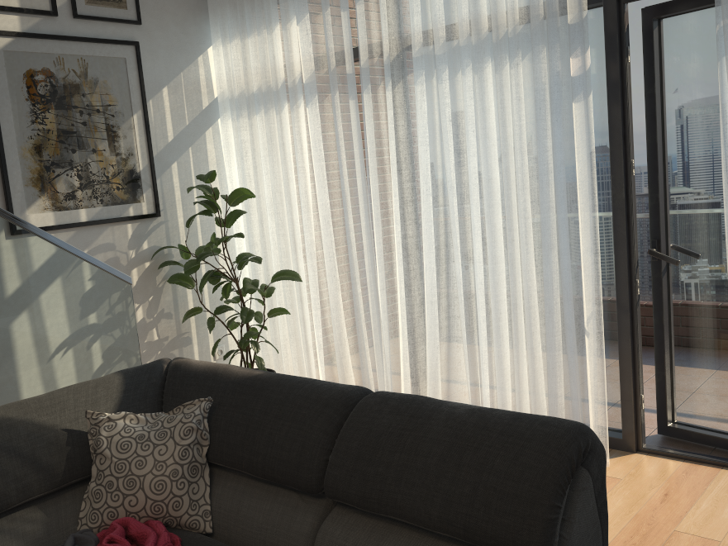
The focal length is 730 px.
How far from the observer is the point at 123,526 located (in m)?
2.05

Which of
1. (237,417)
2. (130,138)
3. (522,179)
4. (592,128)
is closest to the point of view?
(237,417)

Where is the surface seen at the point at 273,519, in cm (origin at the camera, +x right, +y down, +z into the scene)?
(-25, 68, 203)

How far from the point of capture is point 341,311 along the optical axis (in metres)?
4.13

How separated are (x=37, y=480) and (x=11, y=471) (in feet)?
0.26

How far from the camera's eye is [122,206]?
4026 mm

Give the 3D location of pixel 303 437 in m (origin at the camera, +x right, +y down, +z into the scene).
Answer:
(-0.17, 0.46, 2.04)

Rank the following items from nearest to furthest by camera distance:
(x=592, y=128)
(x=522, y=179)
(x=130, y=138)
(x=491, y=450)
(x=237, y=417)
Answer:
(x=491, y=450) → (x=237, y=417) → (x=592, y=128) → (x=522, y=179) → (x=130, y=138)

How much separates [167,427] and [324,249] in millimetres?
2002

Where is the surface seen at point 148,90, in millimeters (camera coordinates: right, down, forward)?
(-1234, -1045, 4153)

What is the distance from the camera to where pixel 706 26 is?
3.10 m

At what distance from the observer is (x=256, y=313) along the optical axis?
14.2 feet

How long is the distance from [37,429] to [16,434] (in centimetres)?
6

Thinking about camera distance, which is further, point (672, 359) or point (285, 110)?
point (285, 110)

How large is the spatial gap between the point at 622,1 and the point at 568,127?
0.57 meters

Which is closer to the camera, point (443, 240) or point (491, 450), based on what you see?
point (491, 450)

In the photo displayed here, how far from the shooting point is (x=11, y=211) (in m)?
3.55

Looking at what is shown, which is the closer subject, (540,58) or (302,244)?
(540,58)

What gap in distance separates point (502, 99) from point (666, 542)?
1876 mm

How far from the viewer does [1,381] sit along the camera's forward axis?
2.42 metres

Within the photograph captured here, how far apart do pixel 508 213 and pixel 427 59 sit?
2.78 feet

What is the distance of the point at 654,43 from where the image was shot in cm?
324

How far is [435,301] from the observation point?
367cm
